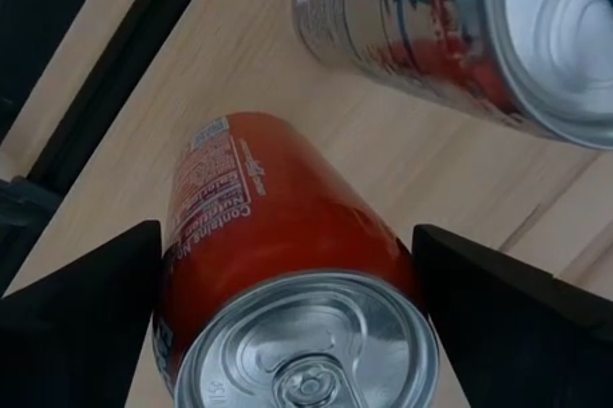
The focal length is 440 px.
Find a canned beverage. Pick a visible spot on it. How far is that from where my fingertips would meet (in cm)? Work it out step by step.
Where the fingertips would meet: at (299, 246), depth ≈ 11.0 cm
Canned beverage: at (291, 328), depth ≈ 7.7 cm
Ahead = object depth − fingertip depth = 7.7 − 11.0 = -3.3 cm
Right of the fingertips ≈ -0.5 cm
Down from the fingertips ≈ 0.9 cm
Straight-line distance = √(ahead² + right² + down²) = √((-3.3)² + (-0.5)² + 0.9²) = 3.5 cm
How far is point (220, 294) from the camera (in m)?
0.075
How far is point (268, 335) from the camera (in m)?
0.077
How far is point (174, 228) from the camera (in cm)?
9.9
